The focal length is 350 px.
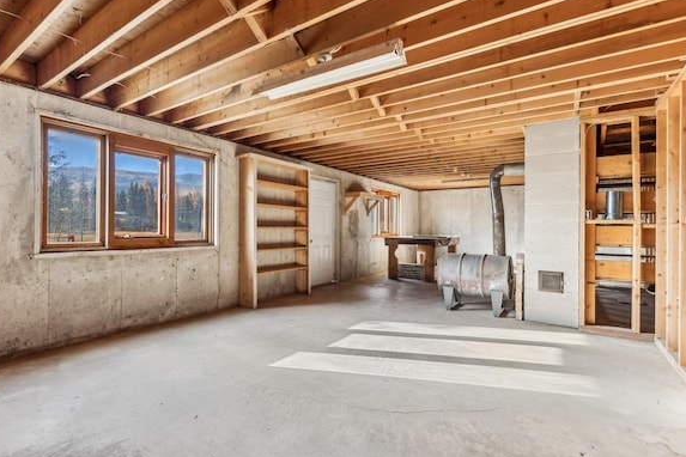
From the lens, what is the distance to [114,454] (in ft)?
5.69

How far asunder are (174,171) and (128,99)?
1.03 m

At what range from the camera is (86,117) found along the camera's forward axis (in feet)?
11.1

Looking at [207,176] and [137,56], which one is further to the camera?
[207,176]

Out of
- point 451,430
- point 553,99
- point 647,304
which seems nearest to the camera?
point 451,430

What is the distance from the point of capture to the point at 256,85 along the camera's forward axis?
10.2ft

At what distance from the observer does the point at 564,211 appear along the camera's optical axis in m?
4.13

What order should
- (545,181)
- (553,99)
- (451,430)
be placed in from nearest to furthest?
(451,430)
(553,99)
(545,181)

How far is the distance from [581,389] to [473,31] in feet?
8.69

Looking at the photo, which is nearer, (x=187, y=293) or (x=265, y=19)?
(x=265, y=19)

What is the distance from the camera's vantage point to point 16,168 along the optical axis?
9.58 feet

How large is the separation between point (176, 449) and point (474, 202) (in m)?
10.1

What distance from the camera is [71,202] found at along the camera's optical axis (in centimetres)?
337

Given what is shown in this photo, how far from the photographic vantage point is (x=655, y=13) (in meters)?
2.21

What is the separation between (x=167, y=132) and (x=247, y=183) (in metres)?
1.24

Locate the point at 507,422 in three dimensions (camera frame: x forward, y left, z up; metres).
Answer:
(2.10, -0.96, -1.14)

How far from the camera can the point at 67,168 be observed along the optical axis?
333cm

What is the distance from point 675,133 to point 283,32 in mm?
3477

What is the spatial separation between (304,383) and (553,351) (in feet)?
7.79

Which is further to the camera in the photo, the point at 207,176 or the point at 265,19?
the point at 207,176

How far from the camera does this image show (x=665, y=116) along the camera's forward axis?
351 cm

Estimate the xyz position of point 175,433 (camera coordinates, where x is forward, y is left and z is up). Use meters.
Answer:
(1.91, 0.93, -1.13)

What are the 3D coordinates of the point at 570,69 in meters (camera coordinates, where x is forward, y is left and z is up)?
(2.93, -1.90, 1.33)
